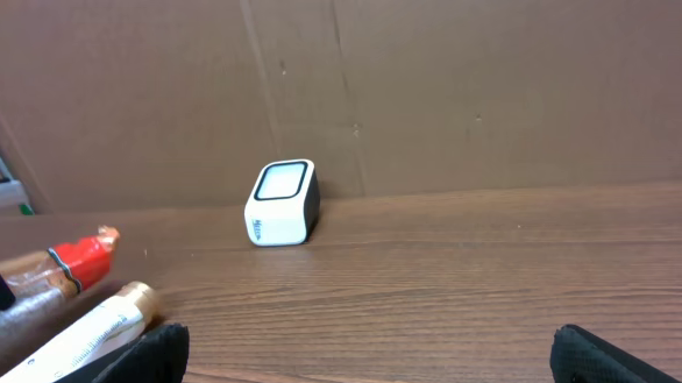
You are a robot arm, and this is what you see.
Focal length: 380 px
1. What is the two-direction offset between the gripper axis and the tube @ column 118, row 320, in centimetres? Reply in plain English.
To line the gripper up with the tube @ column 118, row 320 in its own frame, it should move 25.0 cm to the left and 18.6 cm down.
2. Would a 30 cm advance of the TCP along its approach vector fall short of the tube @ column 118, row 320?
no
